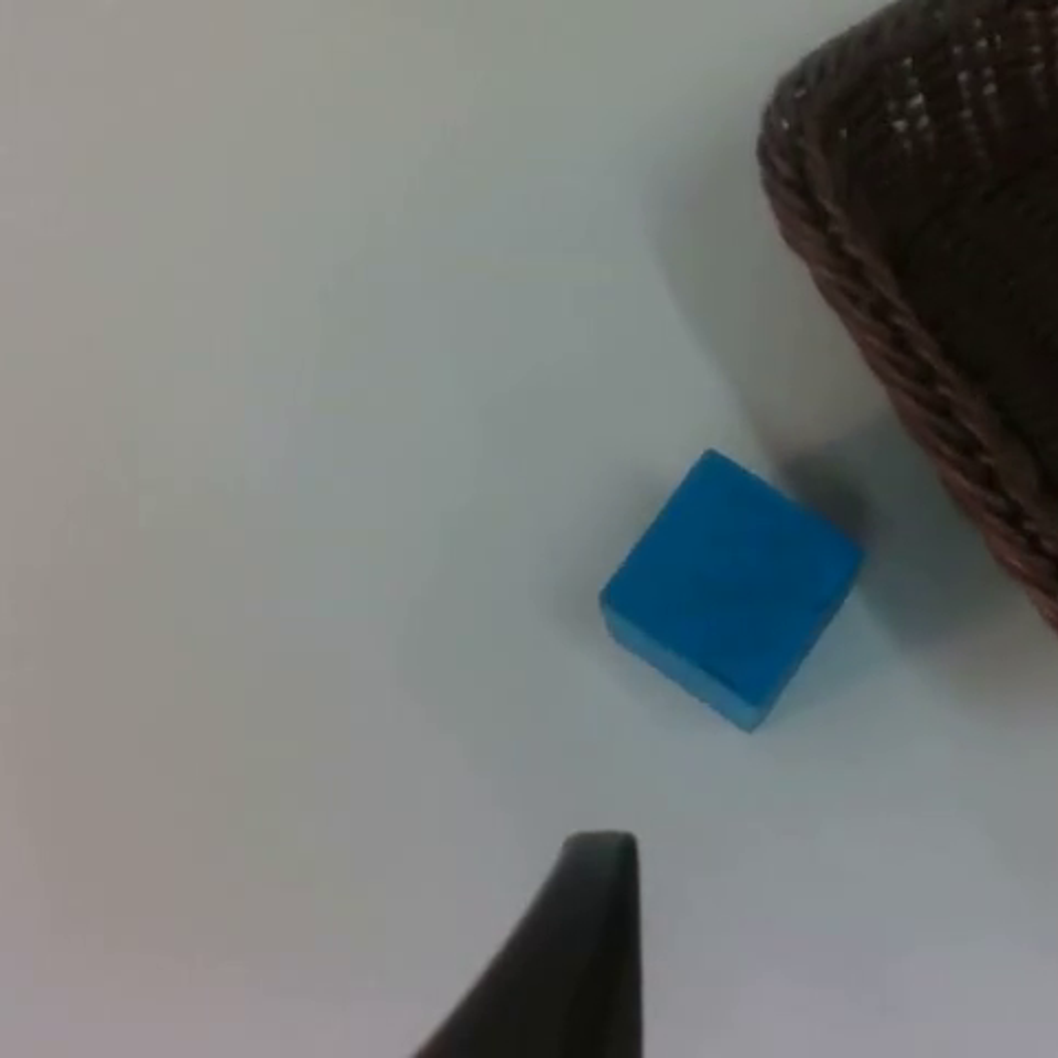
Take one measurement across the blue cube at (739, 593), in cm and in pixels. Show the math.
Actual span ≈ 5.0 cm
Edges: (647, 531), (815, 645)
Apparent span = √((815 − 647)² + (645 − 531)²) = 203 px
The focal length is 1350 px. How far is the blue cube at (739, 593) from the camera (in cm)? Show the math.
Distance = focal length × actual span ÷ apparent span = 1350 × 5.0 ÷ 203 = 33.3 cm
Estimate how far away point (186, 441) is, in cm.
40.1
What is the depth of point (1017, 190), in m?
0.396
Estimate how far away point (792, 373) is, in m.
0.399
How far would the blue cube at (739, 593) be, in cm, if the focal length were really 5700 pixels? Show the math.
Distance = focal length × actual span ÷ apparent span = 5700 × 5.0 ÷ 203 = 140.4 cm
